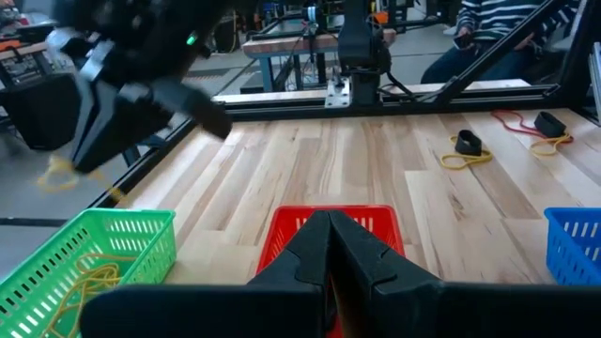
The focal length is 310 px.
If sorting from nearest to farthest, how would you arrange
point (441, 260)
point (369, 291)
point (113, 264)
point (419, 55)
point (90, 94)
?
point (369, 291)
point (90, 94)
point (441, 260)
point (113, 264)
point (419, 55)

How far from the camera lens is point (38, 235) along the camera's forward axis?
5.910ft

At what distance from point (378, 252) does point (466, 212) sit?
32.5 centimetres

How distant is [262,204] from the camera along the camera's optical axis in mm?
401

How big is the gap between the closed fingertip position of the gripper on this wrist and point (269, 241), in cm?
16.1

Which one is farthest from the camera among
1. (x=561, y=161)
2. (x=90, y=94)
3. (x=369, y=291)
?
(x=561, y=161)

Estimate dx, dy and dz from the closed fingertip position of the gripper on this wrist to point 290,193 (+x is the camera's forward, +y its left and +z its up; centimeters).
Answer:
(30.4, 2.6, -1.1)

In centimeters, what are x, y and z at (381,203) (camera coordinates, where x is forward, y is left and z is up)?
(37.9, -9.9, -3.9)

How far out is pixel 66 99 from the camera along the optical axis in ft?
9.83

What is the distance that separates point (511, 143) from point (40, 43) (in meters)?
4.30

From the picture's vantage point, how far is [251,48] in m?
1.62

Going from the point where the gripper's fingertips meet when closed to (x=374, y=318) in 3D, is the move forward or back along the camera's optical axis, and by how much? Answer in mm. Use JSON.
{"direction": "back", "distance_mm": 50}

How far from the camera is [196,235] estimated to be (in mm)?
362

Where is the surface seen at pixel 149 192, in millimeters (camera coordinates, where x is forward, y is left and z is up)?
(452, 228, -32)

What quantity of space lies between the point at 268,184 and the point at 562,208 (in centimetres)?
32.7

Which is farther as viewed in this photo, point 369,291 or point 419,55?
point 419,55

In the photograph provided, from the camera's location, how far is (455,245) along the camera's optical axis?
309 mm

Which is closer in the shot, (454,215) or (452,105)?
(454,215)

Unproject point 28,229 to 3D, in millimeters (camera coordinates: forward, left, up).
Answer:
(1857, 1688, -357)

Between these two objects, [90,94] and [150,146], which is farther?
[150,146]

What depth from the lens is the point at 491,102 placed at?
56.7cm

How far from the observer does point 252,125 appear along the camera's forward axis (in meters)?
0.63

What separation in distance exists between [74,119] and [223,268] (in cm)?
363.3

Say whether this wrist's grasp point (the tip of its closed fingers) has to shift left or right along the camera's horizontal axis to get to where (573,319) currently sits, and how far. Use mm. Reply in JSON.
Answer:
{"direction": "right", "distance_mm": 22}

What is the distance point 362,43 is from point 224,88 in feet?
11.76

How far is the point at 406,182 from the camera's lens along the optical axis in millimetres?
410

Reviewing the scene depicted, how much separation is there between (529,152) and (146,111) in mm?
495
